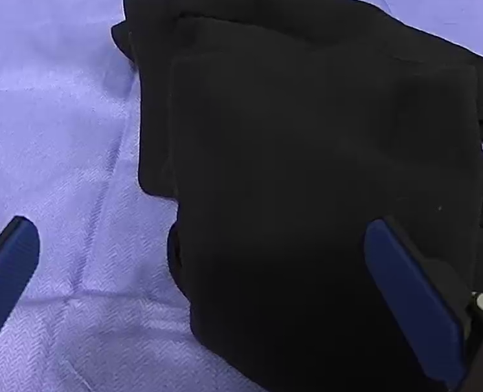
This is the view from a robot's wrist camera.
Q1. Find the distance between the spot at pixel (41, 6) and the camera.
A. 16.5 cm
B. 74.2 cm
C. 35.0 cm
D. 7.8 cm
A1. C

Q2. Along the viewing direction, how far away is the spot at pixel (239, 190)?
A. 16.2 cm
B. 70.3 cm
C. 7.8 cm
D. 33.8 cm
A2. A

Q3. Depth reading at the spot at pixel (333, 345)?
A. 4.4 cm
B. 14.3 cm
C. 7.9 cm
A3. B

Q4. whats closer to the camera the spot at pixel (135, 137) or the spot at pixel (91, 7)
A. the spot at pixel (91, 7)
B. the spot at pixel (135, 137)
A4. B

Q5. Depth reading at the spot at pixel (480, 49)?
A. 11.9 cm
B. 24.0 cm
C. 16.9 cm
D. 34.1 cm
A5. D

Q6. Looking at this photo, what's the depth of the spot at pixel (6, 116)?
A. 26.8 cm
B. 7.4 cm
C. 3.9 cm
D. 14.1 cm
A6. A

